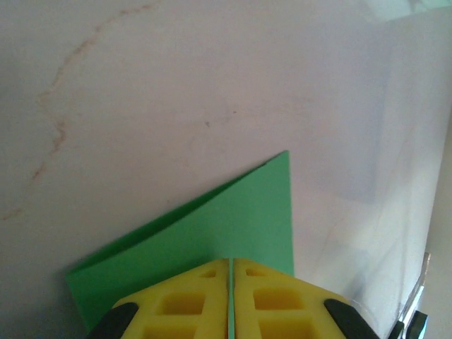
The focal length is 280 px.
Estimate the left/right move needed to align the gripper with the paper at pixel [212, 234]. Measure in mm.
7 millimetres left
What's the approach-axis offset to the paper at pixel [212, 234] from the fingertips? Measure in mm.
approximately 11 millimetres
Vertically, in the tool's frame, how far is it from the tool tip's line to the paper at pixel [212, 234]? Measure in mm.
7 millimetres up
